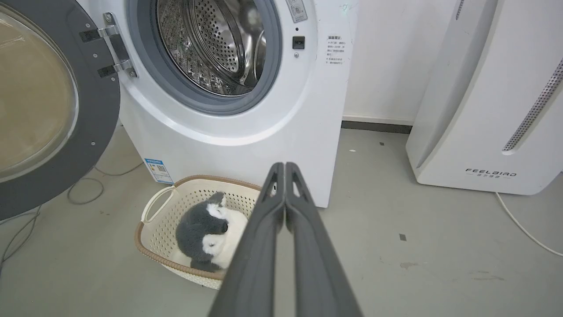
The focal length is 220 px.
- How do the point at 92,60 and the point at 177,137 compare, which is closer to the camera?
- The point at 92,60.
- Tell me if the point at 359,202 is beyond 60 cm from the camera.
- Yes.
- camera distance: the point at 145,12 less than the point at 411,142?
- Yes.
